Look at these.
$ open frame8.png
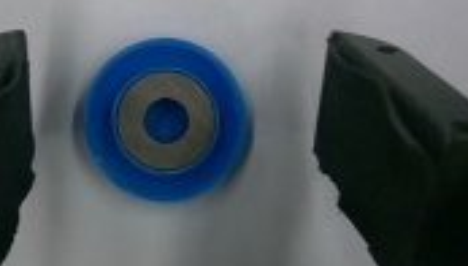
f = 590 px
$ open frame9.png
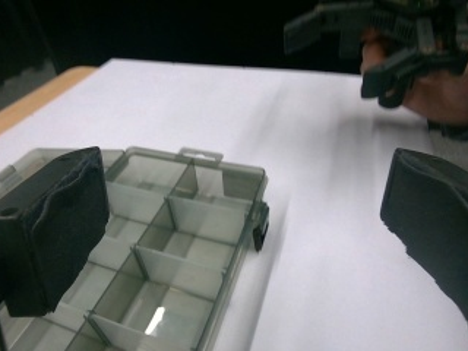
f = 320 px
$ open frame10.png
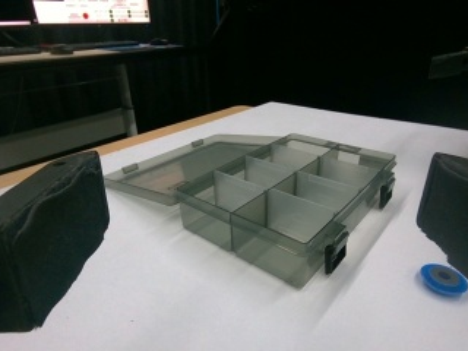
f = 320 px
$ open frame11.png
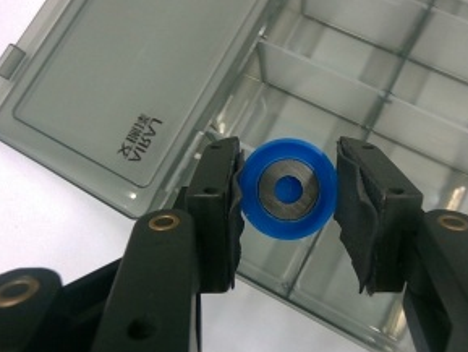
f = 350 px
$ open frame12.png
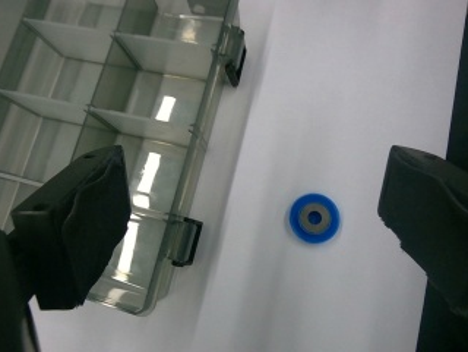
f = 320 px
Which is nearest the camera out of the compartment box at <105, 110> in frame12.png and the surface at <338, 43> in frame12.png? The compartment box at <105, 110> in frame12.png.
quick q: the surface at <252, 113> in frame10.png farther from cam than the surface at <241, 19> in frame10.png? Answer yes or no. No.
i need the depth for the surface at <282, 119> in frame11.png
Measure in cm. ~19.8 centimetres.
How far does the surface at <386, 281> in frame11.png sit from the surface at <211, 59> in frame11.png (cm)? ~16.0 centimetres.
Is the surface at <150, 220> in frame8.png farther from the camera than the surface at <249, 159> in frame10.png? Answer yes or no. No.
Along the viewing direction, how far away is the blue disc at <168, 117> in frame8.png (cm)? ~11.0 centimetres.
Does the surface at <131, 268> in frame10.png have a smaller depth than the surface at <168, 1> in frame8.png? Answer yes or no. No.
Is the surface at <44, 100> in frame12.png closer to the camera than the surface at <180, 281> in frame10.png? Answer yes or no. Yes.
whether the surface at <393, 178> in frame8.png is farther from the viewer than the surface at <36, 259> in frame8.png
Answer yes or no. No.
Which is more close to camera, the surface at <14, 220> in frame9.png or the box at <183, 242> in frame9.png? The surface at <14, 220> in frame9.png.
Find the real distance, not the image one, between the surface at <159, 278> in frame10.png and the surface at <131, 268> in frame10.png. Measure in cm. ~2.8 centimetres.
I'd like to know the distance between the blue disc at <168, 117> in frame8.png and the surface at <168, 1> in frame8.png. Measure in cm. ~2.3 centimetres.
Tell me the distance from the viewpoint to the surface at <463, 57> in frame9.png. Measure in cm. ~21.7 centimetres.
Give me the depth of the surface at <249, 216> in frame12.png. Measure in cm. ~19.9 centimetres.
